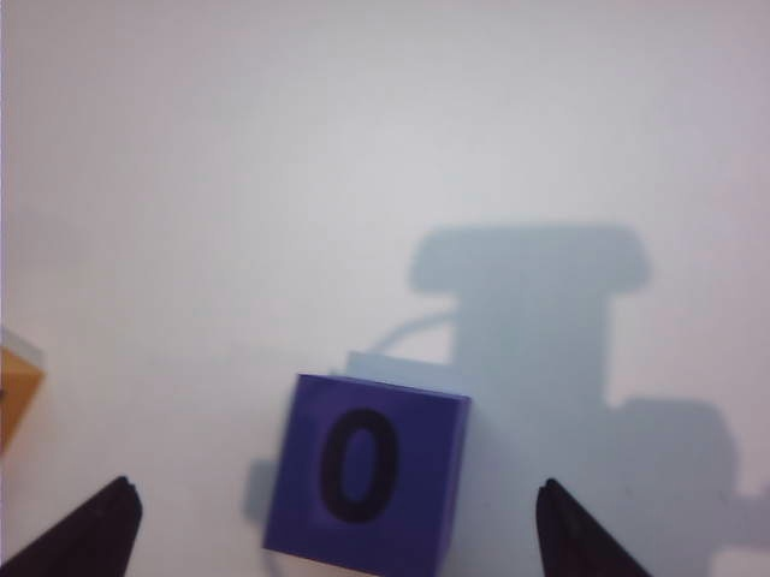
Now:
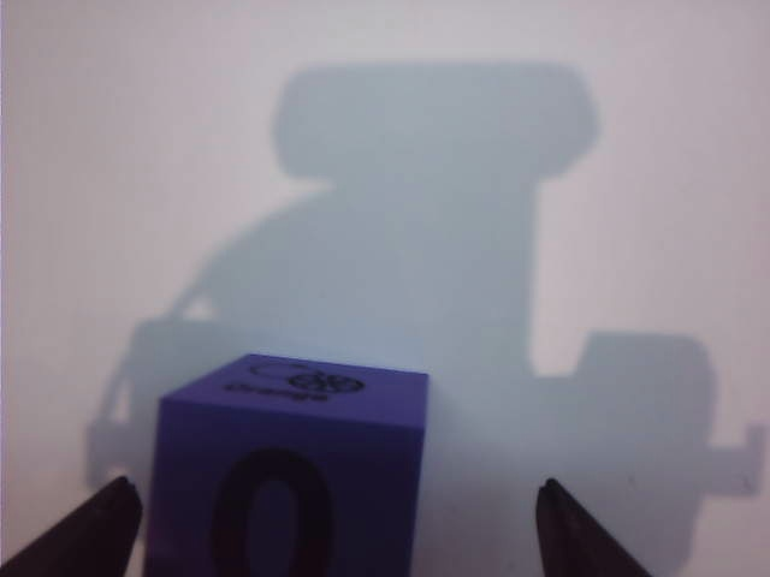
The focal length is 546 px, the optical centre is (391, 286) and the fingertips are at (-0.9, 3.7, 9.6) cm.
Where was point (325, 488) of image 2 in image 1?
[397, 436]
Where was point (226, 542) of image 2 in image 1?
[333, 468]
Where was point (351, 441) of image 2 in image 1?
[416, 406]
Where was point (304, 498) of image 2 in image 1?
[384, 441]
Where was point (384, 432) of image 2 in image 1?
[437, 402]
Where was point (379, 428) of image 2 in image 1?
[434, 399]
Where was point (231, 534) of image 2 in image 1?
[337, 463]
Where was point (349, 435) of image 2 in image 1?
[415, 402]
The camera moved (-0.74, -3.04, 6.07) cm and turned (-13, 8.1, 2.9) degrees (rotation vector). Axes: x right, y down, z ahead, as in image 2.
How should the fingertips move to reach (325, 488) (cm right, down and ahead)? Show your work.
Same point in image 1: (397, 436)
Lens distortion: small
With the camera's turn undone = (397, 436) rotated by (13, -8.1, -2.9) degrees = (325, 310)
Shift in y = 310 - 488 = -178 px
Pixels from centre = 310 - 286 = 24 px
Depth = (focal length * move down - pixels from centre * move ahead) / shift = (546 * (-3.04) - 24 * 6.07) / (-178) = (-1659.84 - 145.68) / (-178) = -1805.52 / (-178) = 10.1 cm
Right of the camera = (x - centre x) * depth / focal length = (325 - 391) * 10.1 / 546 = -1.2 cm
Down from the camera = (y - centre y) * depth / focal length = (488 - 286) * 10.1 / 546 = 3.7 cm
From the fingertips = (right, down, depth) - fingertips = (-1.2, 3.7, 10.1) - (-0.9, 3.7, 9.6) = (-0.3, 0.0, 0.5) cm
Between the fingers? maybe
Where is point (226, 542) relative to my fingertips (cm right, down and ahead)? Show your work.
Same point in image 1: (333, 468)
Lens distortion: small
With the camera's turn undone = (333, 468) rotated by (13, -8.1, -2.9) degrees = (264, 345)
Shift in y = 345 - 542 = -197 px
Pixels from centre = 345 - 286 = 59 px
Depth = (focal length * move down - pixels from centre * move ahead) / shift = (546 * (-3.04) - 59 * 6.07) / (-197) = (-1659.84 - 358.13) / (-197) = -2017.97 / (-197) = 10.2 cm
Right of the camera = (x - centre x) * depth / focal length = (226 - 391) * 10.2 / 546 = -3.1 cm
Down from the camera = (y - centre y) * depth / focal length = (542 - 286) * 10.2 / 546 = 4.8 cm
From the fingertips = (right, down, depth) - fingertips = (-3.1, 4.8, 10.2) - (-0.9, 3.7, 9.6) = (-2.2, 1.1, 0.6) cm
Between the fingers? maybe
